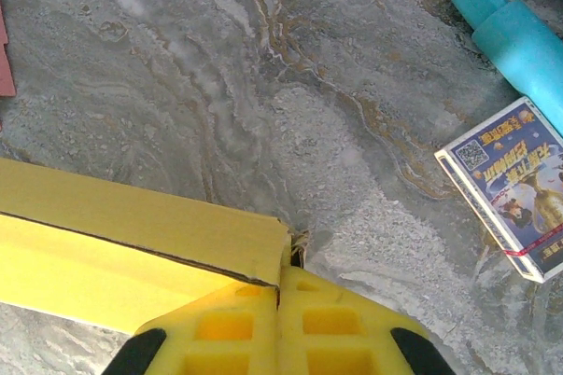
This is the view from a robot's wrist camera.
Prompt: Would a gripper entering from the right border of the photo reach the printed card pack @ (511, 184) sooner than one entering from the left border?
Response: Yes.

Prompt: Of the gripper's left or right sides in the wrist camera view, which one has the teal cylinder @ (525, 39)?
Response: Right.

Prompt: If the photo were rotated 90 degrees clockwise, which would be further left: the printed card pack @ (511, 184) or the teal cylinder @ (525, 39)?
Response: The printed card pack.

